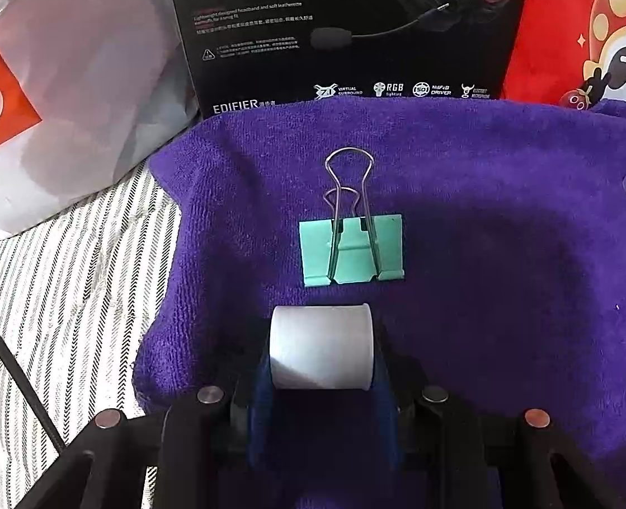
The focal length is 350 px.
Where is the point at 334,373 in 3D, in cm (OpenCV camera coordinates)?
(0.6, 3.5, 9.8)

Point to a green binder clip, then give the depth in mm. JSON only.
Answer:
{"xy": [352, 248], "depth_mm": 134}

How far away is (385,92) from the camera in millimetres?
198

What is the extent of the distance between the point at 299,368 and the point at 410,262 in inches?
2.85

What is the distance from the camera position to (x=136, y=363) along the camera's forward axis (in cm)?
9.7

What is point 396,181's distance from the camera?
168mm

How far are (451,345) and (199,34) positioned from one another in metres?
0.197

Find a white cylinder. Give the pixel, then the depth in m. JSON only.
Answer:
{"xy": [321, 346], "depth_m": 0.100}

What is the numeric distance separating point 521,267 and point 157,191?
0.653 ft

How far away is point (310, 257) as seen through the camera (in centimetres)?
13.5

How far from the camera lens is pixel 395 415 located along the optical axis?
0.074 metres

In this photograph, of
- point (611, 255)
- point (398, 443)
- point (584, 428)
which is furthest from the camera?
point (611, 255)

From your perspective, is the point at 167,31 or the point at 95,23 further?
the point at 167,31

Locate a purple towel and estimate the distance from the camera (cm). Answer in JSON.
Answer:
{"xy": [522, 301], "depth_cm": 13.1}

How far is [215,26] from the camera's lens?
0.495 feet

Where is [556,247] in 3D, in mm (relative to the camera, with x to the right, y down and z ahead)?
(124, -2, 144)

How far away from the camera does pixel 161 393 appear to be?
0.288 feet

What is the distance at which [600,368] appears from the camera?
10.9 centimetres

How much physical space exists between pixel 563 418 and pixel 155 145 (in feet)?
0.868
